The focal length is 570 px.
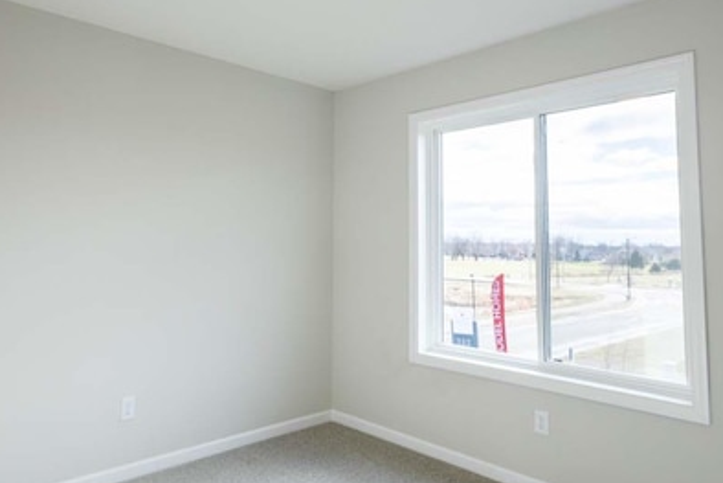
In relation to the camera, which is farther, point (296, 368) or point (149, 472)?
point (296, 368)

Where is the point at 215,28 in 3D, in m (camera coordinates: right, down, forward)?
(-0.82, -1.19, 3.03)

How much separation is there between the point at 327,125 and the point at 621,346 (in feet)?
8.06

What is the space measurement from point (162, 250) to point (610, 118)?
8.52 feet

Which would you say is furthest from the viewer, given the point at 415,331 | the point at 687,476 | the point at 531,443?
the point at 415,331

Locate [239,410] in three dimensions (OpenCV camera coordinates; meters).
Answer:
(-0.80, 1.09, 3.71)

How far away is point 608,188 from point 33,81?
303 cm

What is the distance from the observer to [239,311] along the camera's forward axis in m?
3.70

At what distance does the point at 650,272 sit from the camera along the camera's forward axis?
288cm

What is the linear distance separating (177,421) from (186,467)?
0.26 metres

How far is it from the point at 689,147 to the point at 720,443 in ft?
4.21

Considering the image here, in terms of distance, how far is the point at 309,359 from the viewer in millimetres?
4151

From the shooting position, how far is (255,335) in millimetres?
3806

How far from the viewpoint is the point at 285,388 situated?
3.99 meters

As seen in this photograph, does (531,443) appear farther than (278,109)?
No

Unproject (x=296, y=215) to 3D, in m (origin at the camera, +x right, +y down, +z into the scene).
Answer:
(-0.48, -0.19, 4.05)

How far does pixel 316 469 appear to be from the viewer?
11.1 ft

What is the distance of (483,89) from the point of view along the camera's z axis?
3.39m

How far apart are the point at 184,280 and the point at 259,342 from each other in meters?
0.72

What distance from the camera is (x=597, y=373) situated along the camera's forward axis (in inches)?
120

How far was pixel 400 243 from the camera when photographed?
385cm

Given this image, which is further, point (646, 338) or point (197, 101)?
point (197, 101)

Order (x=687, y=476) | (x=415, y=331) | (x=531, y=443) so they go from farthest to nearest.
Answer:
(x=415, y=331) → (x=531, y=443) → (x=687, y=476)
